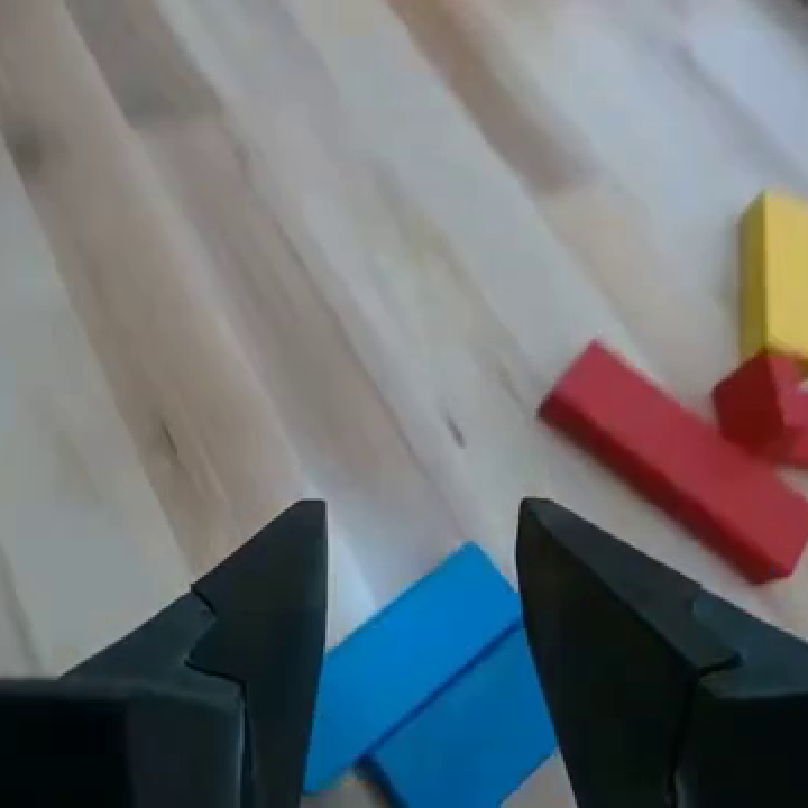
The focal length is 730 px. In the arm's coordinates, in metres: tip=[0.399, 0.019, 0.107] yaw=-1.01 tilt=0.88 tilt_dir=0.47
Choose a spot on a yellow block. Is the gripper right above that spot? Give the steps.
Yellow block: pixel (784, 265)
Spot straight below the gripper: (351, 652)
Error right in the image: about 0.164 m
Error up in the image: about 0.144 m
Image right, in the arm's axes = (cos(yaw), sin(yaw)) = (cos(-1.01), sin(-1.01)) = (0.532, -0.847)
Image up, in the arm's axes = (-sin(yaw), cos(yaw)) = (0.847, 0.532)
Move = error right * image right + error up * image up = 0.164 * (0.532, -0.847) + 0.144 * (0.847, 0.532) = (0.209, -0.062) m
New position = tip + move = (0.399, 0.019) + (0.209, -0.062) = (0.608, -0.043) m
Length of the move = sqrt(0.209^2 + (-0.062)^2) = 0.218 m
Lined up (within 0.02 m)? 0.218 >= 0.02, so no
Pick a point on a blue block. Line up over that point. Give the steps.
Blue block: pixel (420, 640)
Spot straight below the gripper: (351, 652)
Error right in the image: about 0.018 m
Error up in the image: about 0.004 m
Image right, in the arm's axes = (cos(yaw), sin(yaw)) = (cos(-1.01), sin(-1.01)) = (0.532, -0.847)
Image up, in the arm's axes = (-sin(yaw), cos(yaw)) = (0.847, 0.532)
Move = error right * image right + error up * image up = 0.018 * (0.532, -0.847) + 0.004 * (0.847, 0.532) = (0.013, -0.013) m
New position = tip + move = (0.399, 0.019) + (0.013, -0.013) = (0.412, 0.006) m
Length of the move = sqrt(0.013^2 + (-0.013)^2) = 0.018 m
Lined up before moving (within 0.02 m)? 0.018 < 0.02, so yes
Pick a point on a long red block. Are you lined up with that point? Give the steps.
Long red block: pixel (701, 479)
Spot straight below the gripper: (351, 652)
Error right in the image: about 0.111 m
Error up in the image: about 0.056 m
Image right, in the arm's axes = (cos(yaw), sin(yaw)) = (cos(-1.01), sin(-1.01)) = (0.532, -0.847)
Image up, in the arm's axes = (-sin(yaw), cos(yaw)) = (0.847, 0.532)
Move = error right * image right + error up * image up = 0.111 * (0.532, -0.847) + 0.056 * (0.847, 0.532) = (0.106, -0.064) m
New position = tip + move = (0.399, 0.019) + (0.106, -0.064) = (0.505, -0.045) m
Length of the move = sqrt(0.106^2 + (-0.064)^2) = 0.124 m
Lined up (within 0.02 m)? 0.124 >= 0.02, so no
